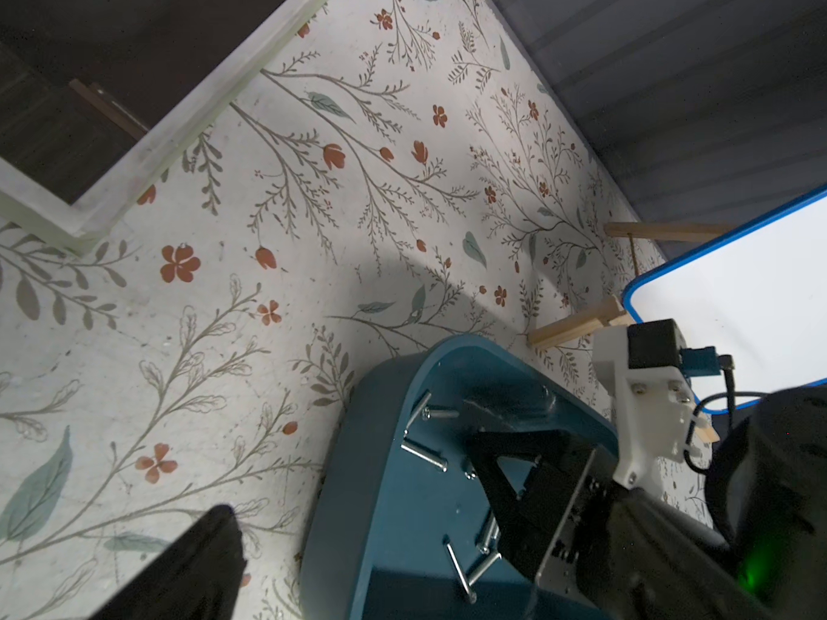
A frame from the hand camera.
For the fingers to line up with the thin screw at (465, 584), the hand should shift 1.1 inches to the right.
The remaining forward travel before the fingers are even with the thin screw at (465, 584) is 3.6 inches.
